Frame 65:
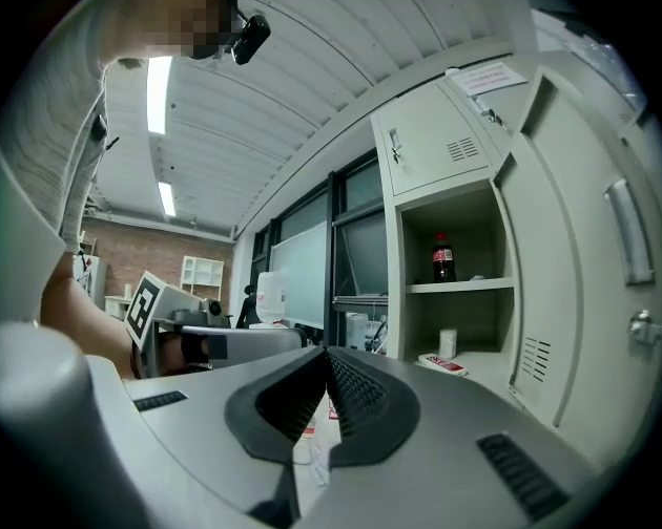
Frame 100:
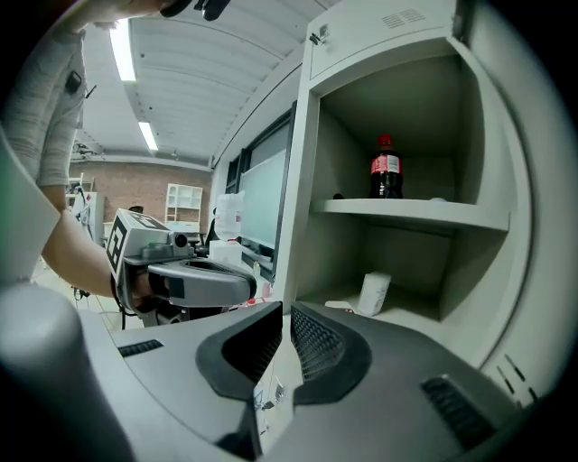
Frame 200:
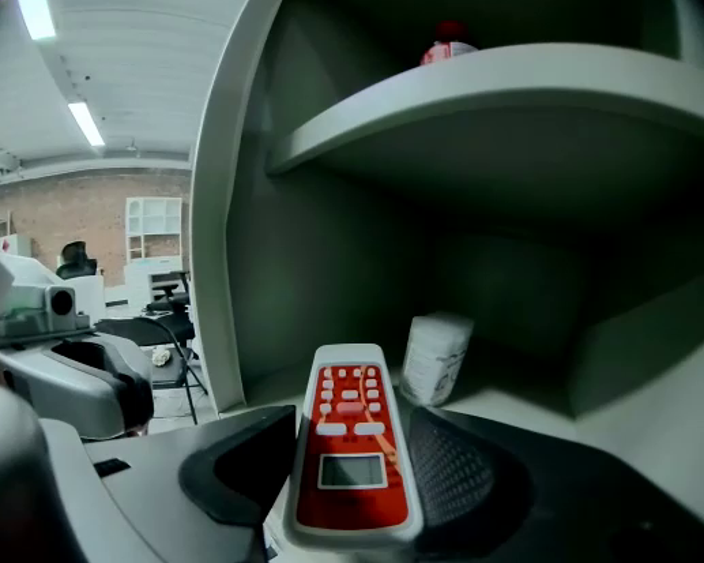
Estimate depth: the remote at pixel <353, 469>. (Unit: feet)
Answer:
0.2
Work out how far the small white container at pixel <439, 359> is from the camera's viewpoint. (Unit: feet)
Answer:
0.5
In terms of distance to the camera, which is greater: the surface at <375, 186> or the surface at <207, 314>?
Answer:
surface at <375, 186>
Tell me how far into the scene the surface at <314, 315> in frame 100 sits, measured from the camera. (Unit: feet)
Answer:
0.3
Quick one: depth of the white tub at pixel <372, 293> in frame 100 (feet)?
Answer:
0.7
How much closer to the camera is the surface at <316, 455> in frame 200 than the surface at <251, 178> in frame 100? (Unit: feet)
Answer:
7.2
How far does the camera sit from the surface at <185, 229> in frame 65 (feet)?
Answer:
9.7
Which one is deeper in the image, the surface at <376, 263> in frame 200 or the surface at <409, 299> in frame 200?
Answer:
surface at <409, 299> in frame 200
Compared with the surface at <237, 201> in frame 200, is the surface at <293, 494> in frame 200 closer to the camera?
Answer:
yes
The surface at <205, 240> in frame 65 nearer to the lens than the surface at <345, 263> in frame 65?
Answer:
no
